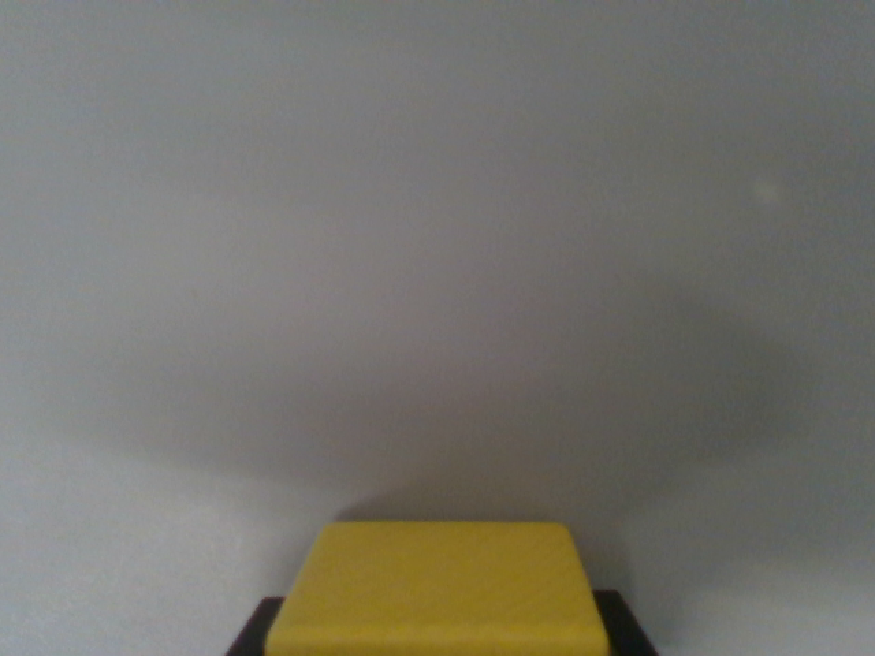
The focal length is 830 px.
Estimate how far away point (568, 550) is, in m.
0.132
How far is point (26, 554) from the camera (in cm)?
15.4
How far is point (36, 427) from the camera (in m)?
0.152
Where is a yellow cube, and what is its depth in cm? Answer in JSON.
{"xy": [384, 588], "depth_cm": 11.9}
